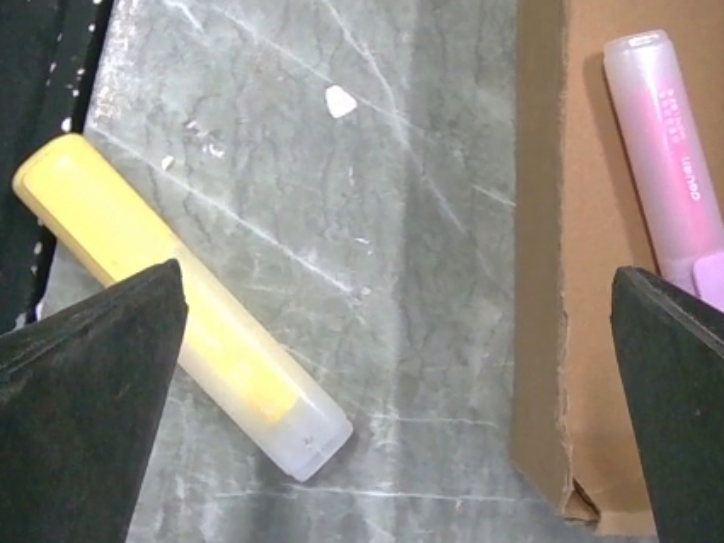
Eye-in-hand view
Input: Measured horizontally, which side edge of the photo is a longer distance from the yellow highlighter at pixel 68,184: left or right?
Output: right
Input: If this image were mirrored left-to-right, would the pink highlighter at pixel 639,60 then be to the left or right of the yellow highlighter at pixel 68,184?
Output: left
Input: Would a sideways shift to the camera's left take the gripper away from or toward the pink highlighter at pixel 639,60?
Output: away from
